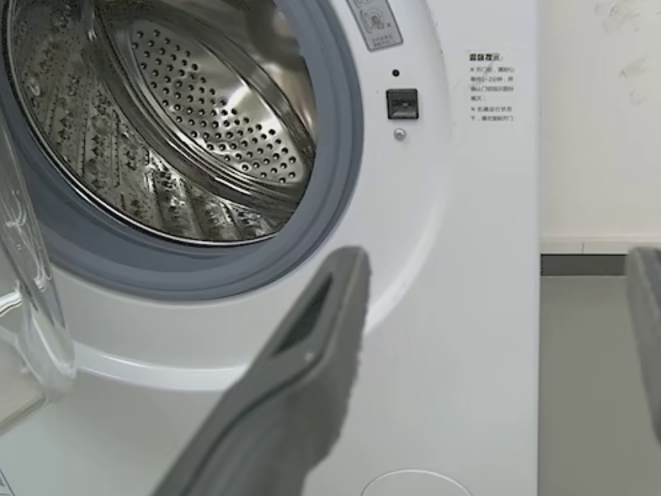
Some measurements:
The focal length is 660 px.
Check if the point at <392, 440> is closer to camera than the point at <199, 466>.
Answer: Nope
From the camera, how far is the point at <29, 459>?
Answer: 29in
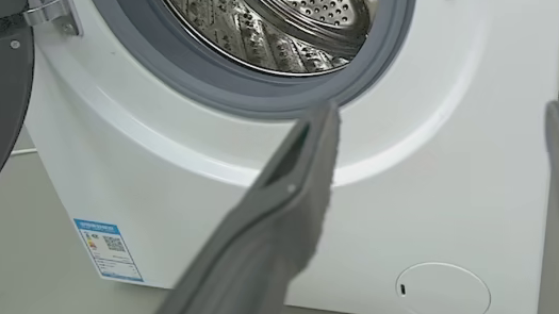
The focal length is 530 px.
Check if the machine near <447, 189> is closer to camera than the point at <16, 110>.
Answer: Yep
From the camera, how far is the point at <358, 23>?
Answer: 35in
